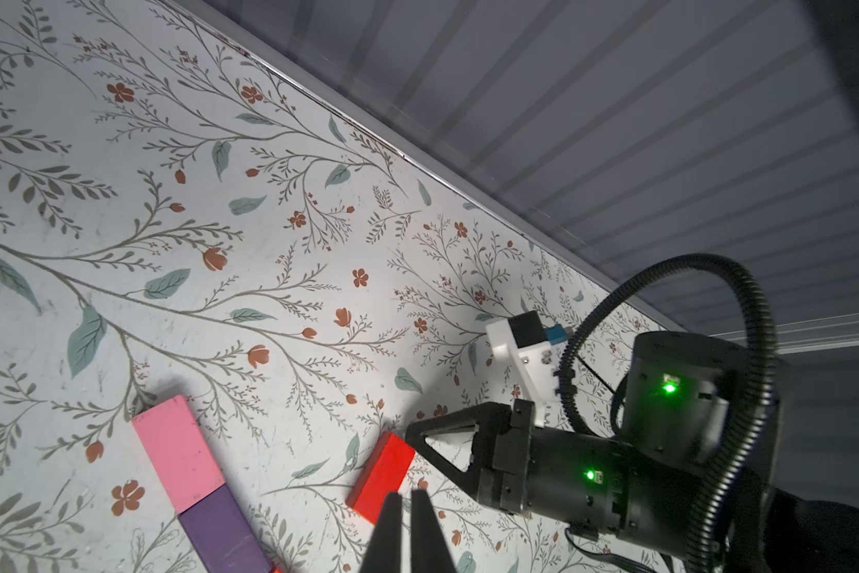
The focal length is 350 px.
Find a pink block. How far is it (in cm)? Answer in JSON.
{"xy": [189, 473], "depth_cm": 20.9}
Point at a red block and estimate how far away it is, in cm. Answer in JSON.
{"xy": [389, 462], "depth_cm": 27.3}
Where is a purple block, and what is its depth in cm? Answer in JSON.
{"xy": [216, 527], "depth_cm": 21.0}
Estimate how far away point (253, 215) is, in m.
0.279
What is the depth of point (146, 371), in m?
0.221
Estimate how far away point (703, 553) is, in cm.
16.7
